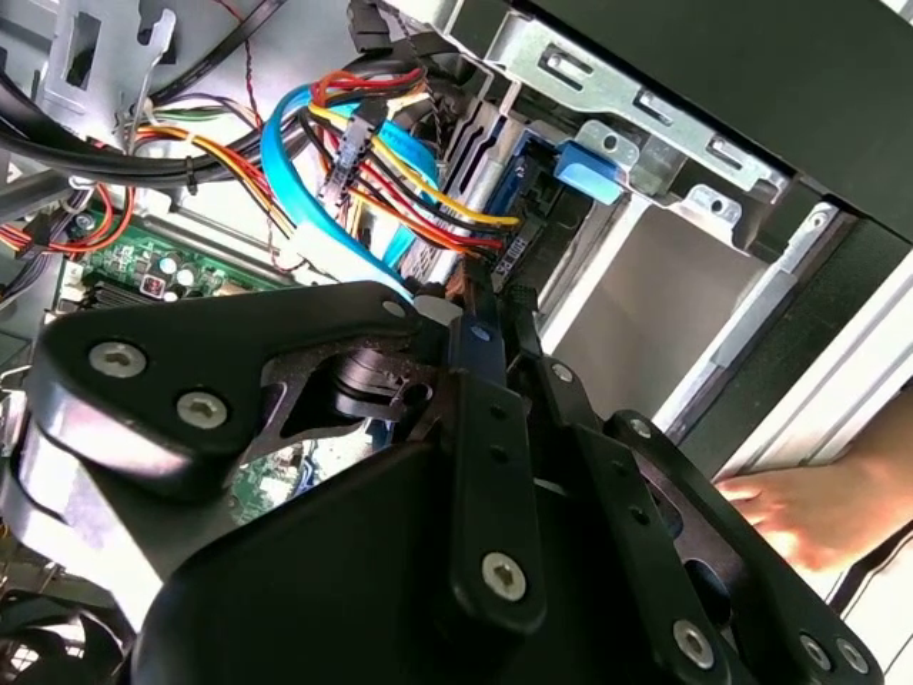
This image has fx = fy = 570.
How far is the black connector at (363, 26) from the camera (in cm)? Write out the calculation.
Physical size ≈ 1.4 cm
Edges: (349, 28), (387, 24)
Size in the image = √((387 − 349)² + (28 − 24)²) = 38 px
Distance from the camera = focal length × physical size ÷ size in the image = 570 × 1.4 ÷ 38 = 21.0 cm
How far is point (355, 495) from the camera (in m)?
0.075
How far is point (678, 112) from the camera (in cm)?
13.2
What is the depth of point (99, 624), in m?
0.331
